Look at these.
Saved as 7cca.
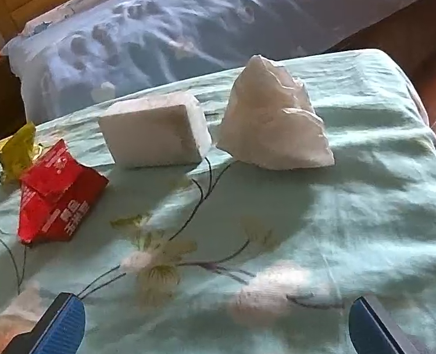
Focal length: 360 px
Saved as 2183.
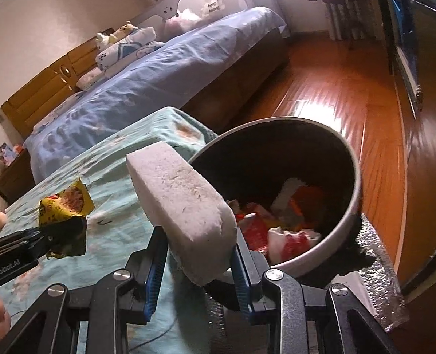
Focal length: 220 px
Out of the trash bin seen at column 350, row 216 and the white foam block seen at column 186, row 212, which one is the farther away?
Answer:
the trash bin
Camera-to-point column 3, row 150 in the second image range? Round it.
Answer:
58 inches
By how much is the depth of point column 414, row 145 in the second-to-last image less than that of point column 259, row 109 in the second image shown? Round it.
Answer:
41 inches
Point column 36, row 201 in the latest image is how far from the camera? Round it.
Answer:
16 inches
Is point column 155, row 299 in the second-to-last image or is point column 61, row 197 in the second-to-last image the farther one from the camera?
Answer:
point column 61, row 197 in the second-to-last image
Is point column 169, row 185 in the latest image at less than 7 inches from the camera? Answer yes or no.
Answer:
yes
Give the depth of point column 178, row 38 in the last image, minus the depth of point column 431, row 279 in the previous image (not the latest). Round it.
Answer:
57 inches
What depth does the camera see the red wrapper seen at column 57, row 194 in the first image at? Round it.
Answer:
9 inches
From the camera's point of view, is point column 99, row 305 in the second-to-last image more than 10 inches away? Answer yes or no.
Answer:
no
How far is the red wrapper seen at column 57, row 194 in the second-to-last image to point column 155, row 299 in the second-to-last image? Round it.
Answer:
5 inches
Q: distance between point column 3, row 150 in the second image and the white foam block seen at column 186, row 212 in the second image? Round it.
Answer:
100 inches
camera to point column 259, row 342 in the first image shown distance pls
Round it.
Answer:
6 inches
